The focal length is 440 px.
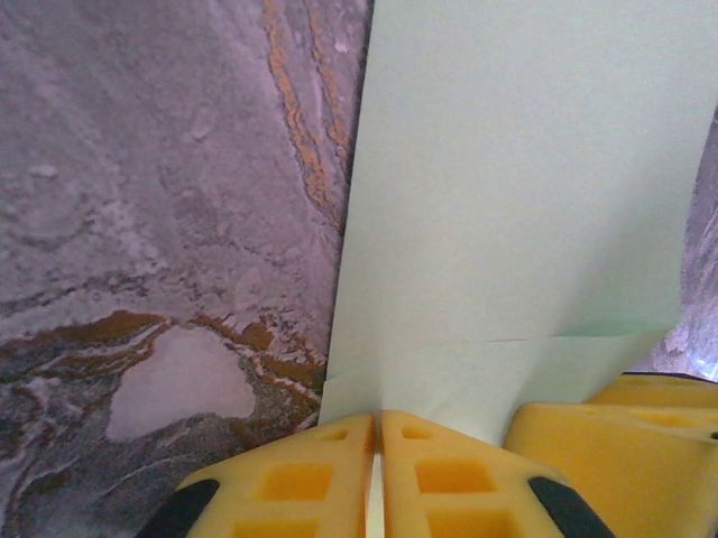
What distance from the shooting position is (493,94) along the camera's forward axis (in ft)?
0.255

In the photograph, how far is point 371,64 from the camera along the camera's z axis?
0.064 metres

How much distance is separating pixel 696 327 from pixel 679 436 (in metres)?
0.163

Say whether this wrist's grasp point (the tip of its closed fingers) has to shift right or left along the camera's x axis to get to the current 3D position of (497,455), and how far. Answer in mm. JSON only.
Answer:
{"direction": "right", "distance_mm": 20}

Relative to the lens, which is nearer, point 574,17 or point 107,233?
point 107,233

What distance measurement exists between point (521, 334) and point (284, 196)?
0.070 metres

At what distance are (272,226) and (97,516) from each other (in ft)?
0.163

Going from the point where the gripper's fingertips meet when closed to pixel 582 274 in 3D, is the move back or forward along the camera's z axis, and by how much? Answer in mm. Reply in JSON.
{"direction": "forward", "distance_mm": 20}

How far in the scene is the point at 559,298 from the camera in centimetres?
11.0

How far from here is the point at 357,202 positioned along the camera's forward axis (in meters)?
0.071

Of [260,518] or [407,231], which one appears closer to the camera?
[260,518]

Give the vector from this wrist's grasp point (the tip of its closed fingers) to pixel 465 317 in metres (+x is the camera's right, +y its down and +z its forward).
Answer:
(0.020, -0.025, 0.000)

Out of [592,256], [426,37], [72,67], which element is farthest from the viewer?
[592,256]

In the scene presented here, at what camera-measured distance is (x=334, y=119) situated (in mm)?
64

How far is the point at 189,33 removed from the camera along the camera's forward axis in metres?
0.050

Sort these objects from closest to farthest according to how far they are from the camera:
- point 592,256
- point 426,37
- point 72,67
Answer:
point 72,67
point 426,37
point 592,256

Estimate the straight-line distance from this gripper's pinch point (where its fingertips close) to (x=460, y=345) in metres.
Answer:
0.027

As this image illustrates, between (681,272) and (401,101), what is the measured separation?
152 mm

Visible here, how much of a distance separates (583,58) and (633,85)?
2.2 cm

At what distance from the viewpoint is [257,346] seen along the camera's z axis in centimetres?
7.0

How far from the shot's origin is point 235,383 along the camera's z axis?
0.070 m

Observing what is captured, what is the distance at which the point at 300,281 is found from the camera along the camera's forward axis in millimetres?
70

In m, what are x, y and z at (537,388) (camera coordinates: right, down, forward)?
(0.045, 0.031, 0.113)

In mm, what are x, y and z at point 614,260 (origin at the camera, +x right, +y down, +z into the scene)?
(70, -3, 122)

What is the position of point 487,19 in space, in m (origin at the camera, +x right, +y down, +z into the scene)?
(0.020, -0.041, 0.072)

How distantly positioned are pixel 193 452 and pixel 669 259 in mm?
157

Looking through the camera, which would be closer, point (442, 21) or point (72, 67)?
point (72, 67)
